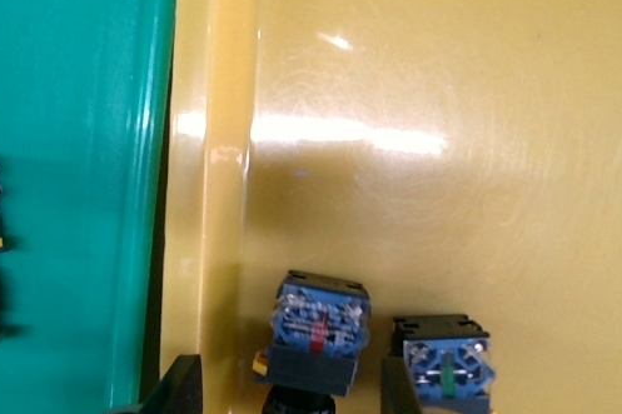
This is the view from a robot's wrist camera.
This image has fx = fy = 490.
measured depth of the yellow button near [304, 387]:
0.180 metres.
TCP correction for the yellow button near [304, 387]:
Right 0.003 metres; down 0.010 metres.
